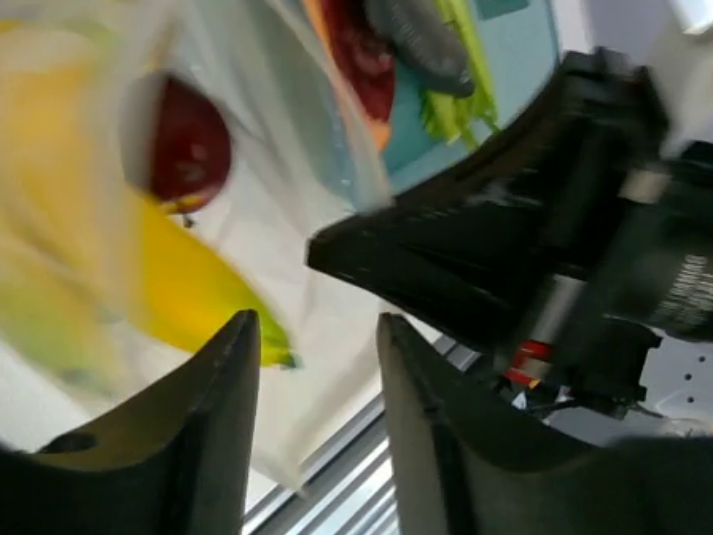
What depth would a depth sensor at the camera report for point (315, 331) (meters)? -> Around 0.494 meters
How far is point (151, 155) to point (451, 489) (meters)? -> Around 0.277 meters
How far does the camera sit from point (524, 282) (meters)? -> Around 0.214 meters
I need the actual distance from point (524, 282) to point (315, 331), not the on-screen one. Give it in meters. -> Around 0.298 meters
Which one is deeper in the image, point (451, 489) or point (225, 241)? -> Point (225, 241)
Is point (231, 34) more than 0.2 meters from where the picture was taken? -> Yes
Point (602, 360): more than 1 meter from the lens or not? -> No
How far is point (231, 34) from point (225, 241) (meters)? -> Around 0.142 meters
